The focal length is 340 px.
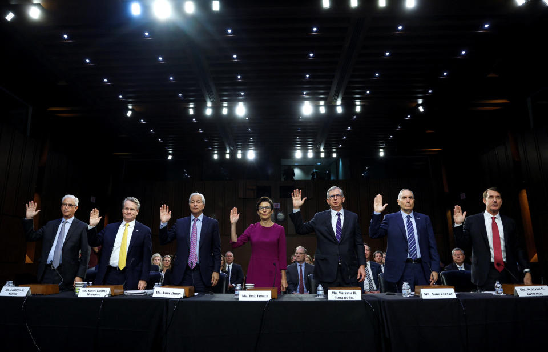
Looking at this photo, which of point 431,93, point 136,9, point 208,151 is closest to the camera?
point 136,9

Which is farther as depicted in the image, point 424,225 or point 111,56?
point 111,56

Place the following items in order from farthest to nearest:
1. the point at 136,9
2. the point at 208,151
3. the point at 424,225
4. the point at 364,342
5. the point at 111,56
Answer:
the point at 208,151, the point at 111,56, the point at 136,9, the point at 424,225, the point at 364,342

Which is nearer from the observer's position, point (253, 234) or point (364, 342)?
point (364, 342)

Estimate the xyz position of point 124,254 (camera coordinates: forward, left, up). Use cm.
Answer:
(304, 134, -70)

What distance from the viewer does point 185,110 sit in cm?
862

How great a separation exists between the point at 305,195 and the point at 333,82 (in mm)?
5237

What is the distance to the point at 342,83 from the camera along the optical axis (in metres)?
7.46

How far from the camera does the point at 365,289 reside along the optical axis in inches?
202

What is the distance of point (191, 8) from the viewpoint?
5.27 metres

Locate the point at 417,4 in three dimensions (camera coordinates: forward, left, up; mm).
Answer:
(5172, -2187, 2605)

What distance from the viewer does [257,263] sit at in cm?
324

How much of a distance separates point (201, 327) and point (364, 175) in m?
11.0

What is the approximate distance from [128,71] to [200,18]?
2.35m

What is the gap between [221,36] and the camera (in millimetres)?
5984

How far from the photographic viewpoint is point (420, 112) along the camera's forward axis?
27.9ft

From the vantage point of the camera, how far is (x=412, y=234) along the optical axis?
3.01m

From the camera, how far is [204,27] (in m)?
5.76

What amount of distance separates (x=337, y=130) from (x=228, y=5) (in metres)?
5.48

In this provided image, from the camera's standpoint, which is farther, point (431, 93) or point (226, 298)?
point (431, 93)

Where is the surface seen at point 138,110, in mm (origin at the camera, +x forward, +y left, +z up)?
(8781, 3492, 1691)

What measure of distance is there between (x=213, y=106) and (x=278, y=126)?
2.12 m

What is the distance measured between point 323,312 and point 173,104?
7.57 meters
